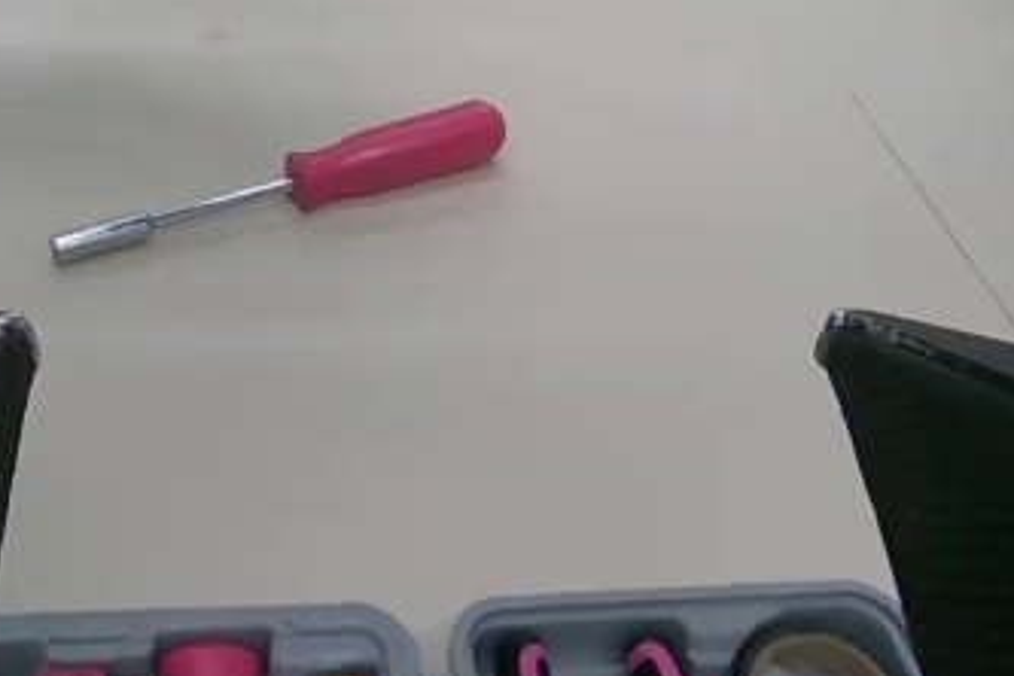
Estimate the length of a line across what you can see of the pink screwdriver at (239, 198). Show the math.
Physical size ~ 16.9 cm
Endpoints: (51, 251), (503, 126)
Size in pixels = sqrt((503 - 51)**2 + (251 - 126)**2) = 469 px
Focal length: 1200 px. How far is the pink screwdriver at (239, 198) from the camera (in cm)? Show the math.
Depth = focal length * physical size / size in pixels = 1200 * 16.9 / 469 = 43.2 cm
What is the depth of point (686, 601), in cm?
29.6
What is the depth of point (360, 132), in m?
0.435
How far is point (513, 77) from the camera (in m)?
0.495
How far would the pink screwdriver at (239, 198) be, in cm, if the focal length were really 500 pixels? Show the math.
Depth = focal length * physical size / size in pixels = 500 * 16.9 / 469 = 18.0 cm
